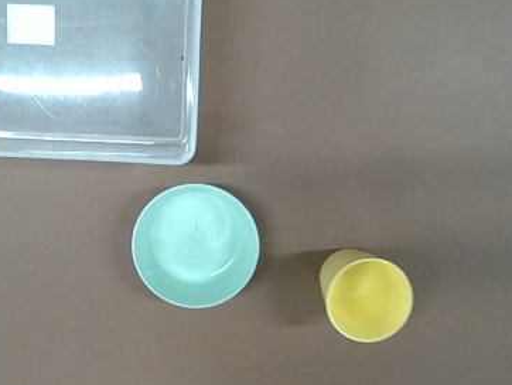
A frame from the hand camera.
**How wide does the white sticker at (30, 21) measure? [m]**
0.046 metres.

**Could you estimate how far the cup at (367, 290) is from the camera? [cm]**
54.7 centimetres.

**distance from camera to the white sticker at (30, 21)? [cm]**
51.7 centimetres.

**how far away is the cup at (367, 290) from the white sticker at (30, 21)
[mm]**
417 millimetres.

